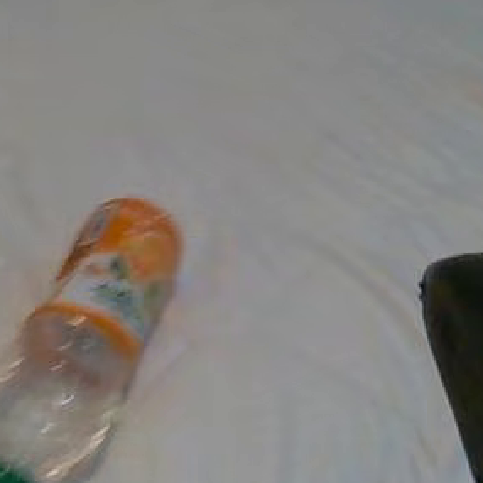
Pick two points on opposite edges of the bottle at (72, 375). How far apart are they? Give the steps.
True size ≈ 5.8 cm
Opposite edges: (13, 349), (124, 399)
Apparent size = √((124 − 13)² + (399 − 349)²) = 122 px
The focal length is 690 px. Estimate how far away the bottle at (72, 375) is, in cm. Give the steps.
Depth = focal length × true size / apparent size = 690 × 5.8 / 122 = 32.8 cm
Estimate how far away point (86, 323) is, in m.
0.31
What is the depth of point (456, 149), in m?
0.55
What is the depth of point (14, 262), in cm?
41.5
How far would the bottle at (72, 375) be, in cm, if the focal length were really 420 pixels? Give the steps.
Depth = focal length × true size / apparent size = 420 × 5.8 / 122 = 20.0 cm
